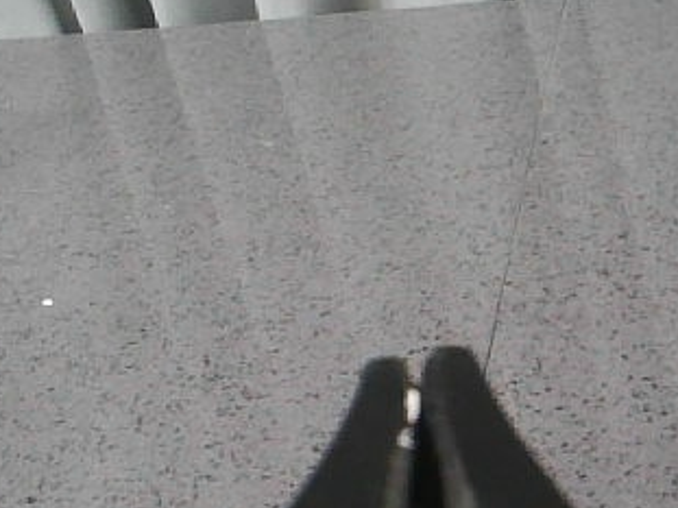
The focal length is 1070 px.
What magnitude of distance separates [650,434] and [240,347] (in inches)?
6.91

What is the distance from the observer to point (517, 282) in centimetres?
46.3

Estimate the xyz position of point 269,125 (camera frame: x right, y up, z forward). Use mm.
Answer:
(-42, 77, 645)

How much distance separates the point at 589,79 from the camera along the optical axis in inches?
24.05

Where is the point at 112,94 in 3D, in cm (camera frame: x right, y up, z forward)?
(-15.3, 10.8, 73.0)

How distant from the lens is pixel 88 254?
1.829ft

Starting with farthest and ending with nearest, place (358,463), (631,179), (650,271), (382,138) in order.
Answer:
(382,138), (631,179), (650,271), (358,463)

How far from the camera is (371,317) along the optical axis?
0.464 metres

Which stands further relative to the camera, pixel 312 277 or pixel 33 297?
pixel 33 297

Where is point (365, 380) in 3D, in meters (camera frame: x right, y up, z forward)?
(0.003, -0.012, 0.106)

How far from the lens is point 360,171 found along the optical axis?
57.4 centimetres

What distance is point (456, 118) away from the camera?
1.975 ft

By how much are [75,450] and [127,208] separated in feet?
0.611

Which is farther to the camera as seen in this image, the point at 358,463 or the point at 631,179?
the point at 631,179

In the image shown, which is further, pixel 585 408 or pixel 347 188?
pixel 347 188

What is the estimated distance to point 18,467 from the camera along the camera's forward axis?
0.431m

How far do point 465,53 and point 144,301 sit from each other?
0.282 meters

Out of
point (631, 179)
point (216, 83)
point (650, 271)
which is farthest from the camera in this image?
point (216, 83)

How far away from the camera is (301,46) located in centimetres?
73.8

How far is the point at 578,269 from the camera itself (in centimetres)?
46.2

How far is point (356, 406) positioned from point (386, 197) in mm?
446

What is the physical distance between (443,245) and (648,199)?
99 millimetres

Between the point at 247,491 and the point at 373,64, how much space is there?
14.33 inches
